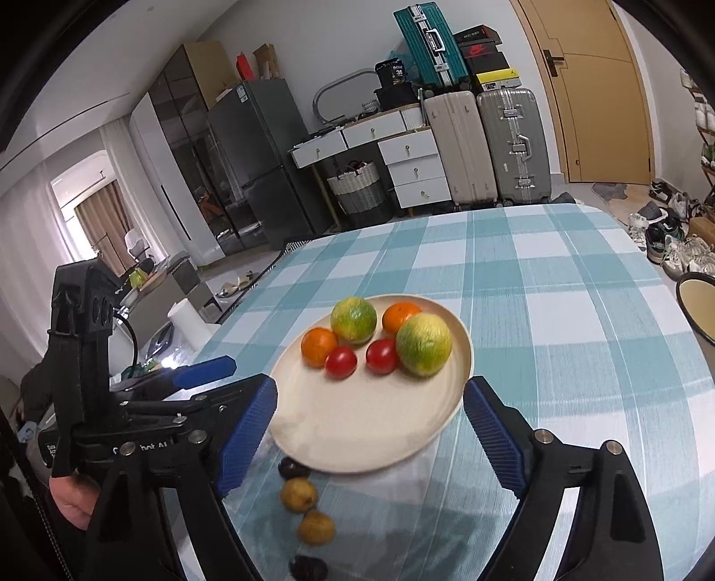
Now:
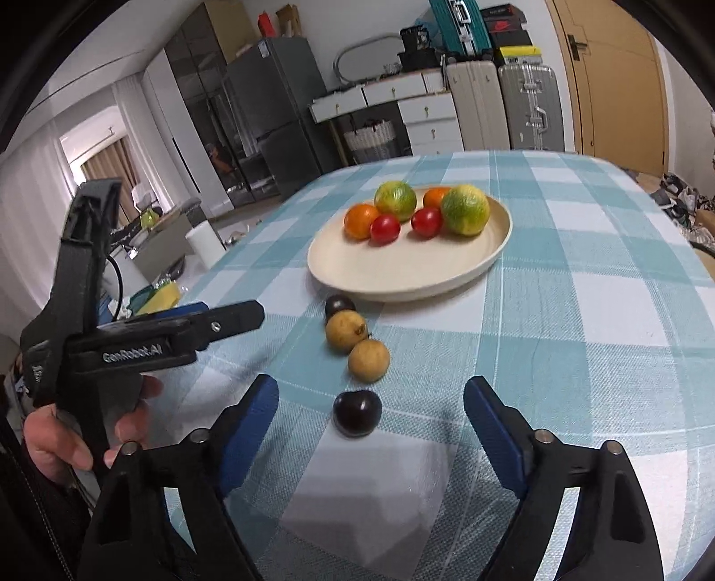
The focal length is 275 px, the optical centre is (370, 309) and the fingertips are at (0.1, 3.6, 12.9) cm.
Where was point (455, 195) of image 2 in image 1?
[409, 335]
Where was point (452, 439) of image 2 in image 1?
out of view
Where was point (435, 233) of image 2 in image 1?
[392, 369]
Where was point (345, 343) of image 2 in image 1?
[297, 508]
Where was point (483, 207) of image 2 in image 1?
[442, 347]
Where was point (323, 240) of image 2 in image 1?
[281, 367]
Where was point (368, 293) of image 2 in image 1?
[317, 468]
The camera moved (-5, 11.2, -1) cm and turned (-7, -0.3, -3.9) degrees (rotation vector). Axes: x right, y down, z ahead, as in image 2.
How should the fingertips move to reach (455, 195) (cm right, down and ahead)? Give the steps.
In image 1: (409, 335)
Lens distortion: too large to triangulate
Depth ≈ 25.9 cm
Right of the camera ≈ 8.8 cm
Down from the camera ≈ -11.9 cm
From the fingertips = (right, down, depth) - fingertips = (8.8, -11.9, 25.9) - (0.1, 3.6, 12.9) = (8.7, -15.5, 13.0) cm
Between the fingers? no
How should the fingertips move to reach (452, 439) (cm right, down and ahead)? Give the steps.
In image 1: out of view, so can't triangulate
Depth ≈ 14.6 cm
Right of the camera ≈ 4.9 cm
Down from the camera ≈ 7.8 cm
From the fingertips = (right, down, depth) - fingertips = (4.9, 7.8, 14.6) - (0.1, 3.6, 12.9) = (4.8, 4.2, 1.7) cm
Between the fingers? no
